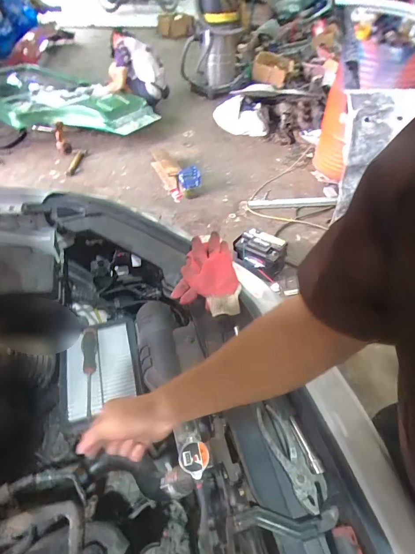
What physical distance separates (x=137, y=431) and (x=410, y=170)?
0.415 m

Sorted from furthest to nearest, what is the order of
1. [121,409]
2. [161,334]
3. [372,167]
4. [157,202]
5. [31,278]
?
[157,202] → [31,278] → [161,334] → [121,409] → [372,167]

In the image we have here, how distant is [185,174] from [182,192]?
12.6 centimetres

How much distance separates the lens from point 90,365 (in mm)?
721

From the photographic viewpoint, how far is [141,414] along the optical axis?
0.436 metres

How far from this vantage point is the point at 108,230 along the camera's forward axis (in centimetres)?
79.3

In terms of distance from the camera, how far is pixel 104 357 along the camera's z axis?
0.765m

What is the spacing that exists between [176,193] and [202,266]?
194.7cm

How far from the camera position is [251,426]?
0.548 metres

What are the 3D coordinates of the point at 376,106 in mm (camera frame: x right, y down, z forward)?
(922, -927, 1828)

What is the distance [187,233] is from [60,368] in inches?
62.30

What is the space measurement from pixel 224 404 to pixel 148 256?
43.6 cm

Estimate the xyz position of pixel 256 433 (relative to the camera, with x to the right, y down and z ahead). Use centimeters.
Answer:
(7.8, 25.1, 53.8)

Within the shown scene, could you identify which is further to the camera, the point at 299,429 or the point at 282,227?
the point at 282,227

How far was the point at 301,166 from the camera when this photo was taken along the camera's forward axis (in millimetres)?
2747

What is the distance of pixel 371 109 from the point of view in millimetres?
1814

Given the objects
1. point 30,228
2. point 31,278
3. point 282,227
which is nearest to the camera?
point 31,278

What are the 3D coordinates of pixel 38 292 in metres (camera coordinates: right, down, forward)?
(-0.371, 0.034, 0.735)

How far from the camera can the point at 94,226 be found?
2.626 feet

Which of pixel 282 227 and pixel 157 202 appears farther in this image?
pixel 157 202

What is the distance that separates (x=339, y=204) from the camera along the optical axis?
200.9cm

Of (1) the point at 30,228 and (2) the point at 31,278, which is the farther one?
(1) the point at 30,228

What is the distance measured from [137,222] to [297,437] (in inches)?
22.19
